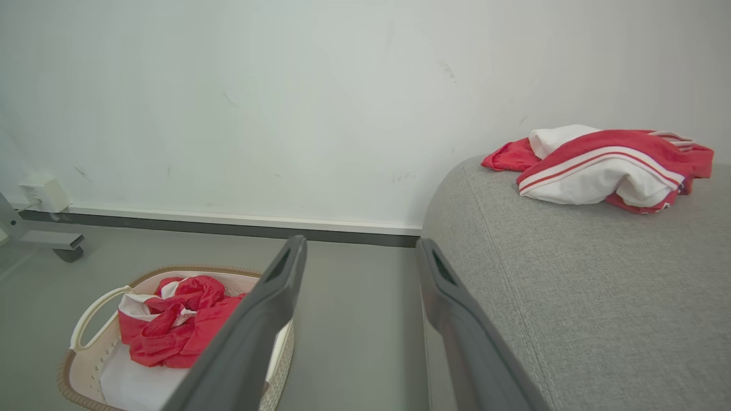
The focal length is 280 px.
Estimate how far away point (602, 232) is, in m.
0.251
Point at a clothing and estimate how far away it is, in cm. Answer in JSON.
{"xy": [623, 167], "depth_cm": 23.2}
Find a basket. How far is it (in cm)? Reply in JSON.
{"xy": [82, 366], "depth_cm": 36.8}
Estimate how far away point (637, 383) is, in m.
0.159
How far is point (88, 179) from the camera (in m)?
0.712
